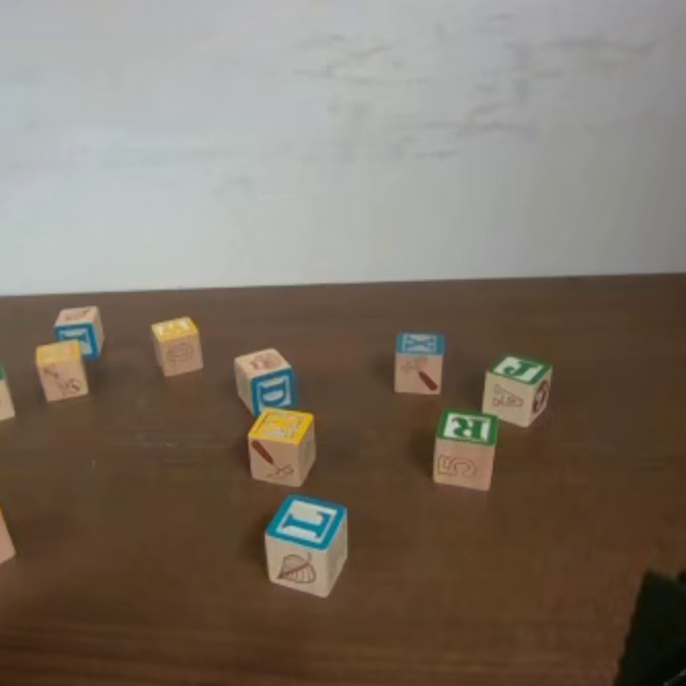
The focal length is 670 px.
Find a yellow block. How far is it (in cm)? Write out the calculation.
Location: (282, 428)
Edges: (254, 423), (307, 429)
Apparent size = √((307 - 254)² + (429 - 423)²) = 53 px
True size ≈ 3.1 cm
Depth = focal length · true size / apparent size = 670 · 3.1 / 53 = 39.2 cm
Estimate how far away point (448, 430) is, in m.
0.37
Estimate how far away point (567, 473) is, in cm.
38.0
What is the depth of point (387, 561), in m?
0.33
